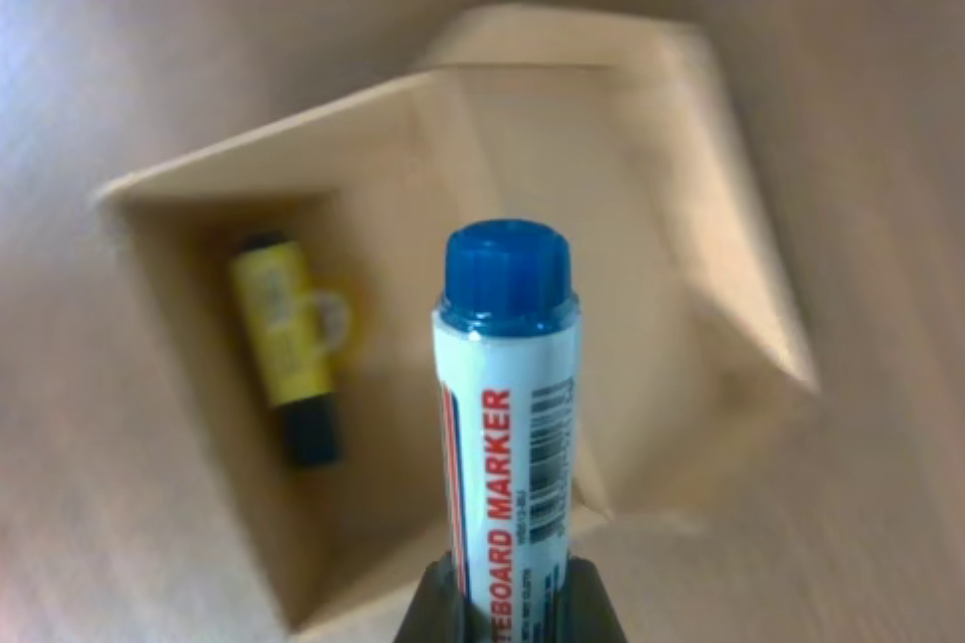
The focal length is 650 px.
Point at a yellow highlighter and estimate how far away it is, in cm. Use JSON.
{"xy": [271, 267], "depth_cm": 30.4}
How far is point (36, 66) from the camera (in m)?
0.325
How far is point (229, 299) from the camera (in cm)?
31.1
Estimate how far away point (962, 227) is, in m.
0.375
